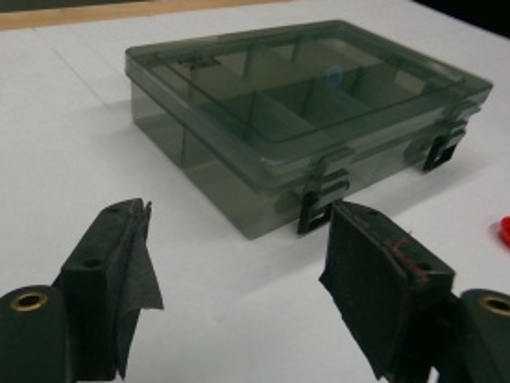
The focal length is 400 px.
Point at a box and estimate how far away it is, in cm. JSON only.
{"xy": [265, 111], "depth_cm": 22.3}
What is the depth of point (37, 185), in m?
0.212
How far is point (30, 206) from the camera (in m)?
0.201
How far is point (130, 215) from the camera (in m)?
0.093
